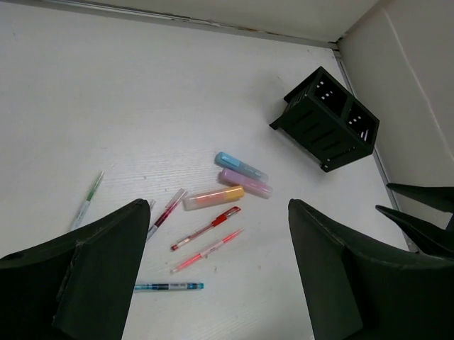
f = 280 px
<question>Setting something down next to the blue pen seen at [224, 159] but not between the blue pen seen at [224, 159] and the green pen seen at [82, 210], which side of the blue pen seen at [224, 159] should it go, left or right?</question>
<answer>Right</answer>
<question>Would moving the blue pen seen at [224, 159] rightward in the camera view bring it horizontally closer to the green pen seen at [82, 210]?</question>
<answer>No</answer>
